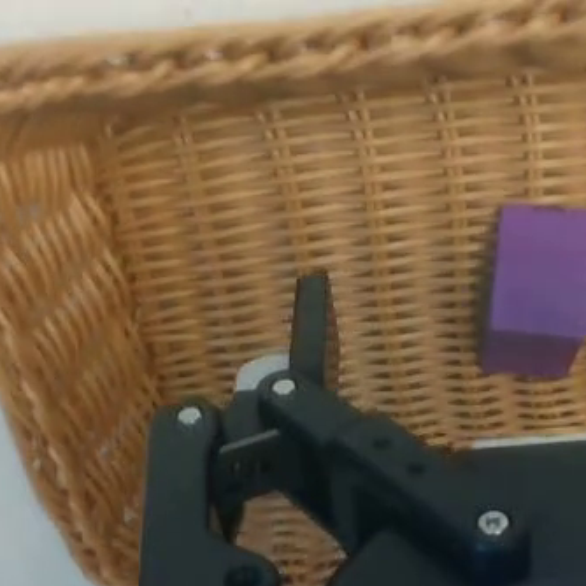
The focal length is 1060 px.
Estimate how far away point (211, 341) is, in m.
0.37
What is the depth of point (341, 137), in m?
0.33
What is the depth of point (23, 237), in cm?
32.0
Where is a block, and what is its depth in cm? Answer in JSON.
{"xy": [537, 290], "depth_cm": 33.2}
